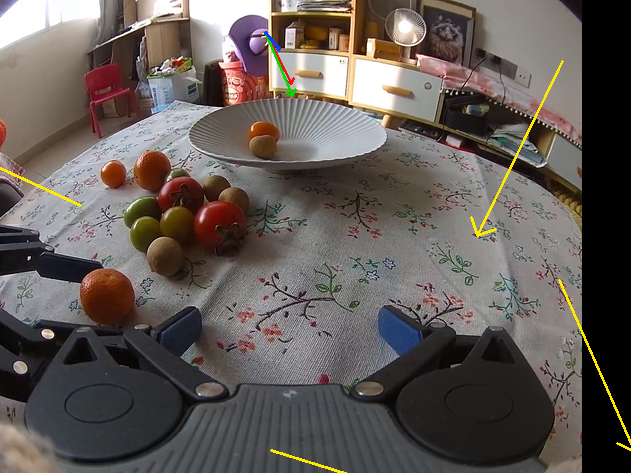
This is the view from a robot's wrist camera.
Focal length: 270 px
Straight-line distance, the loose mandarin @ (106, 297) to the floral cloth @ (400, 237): 20.1 cm.
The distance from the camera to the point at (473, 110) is 74.4 cm.
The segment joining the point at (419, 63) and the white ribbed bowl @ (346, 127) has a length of 88.5 cm.
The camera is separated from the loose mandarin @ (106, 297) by 12.5 cm.
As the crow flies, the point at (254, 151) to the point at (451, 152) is 27.5 cm.
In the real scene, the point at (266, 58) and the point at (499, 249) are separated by 133.1 cm, point to point.
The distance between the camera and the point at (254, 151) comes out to 26.4 cm.
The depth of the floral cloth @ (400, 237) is 19.3 cm.
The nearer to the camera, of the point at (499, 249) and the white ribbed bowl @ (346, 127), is the point at (499, 249).
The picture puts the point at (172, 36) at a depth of 127.4 cm.
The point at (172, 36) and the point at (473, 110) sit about 180.2 cm from each other.
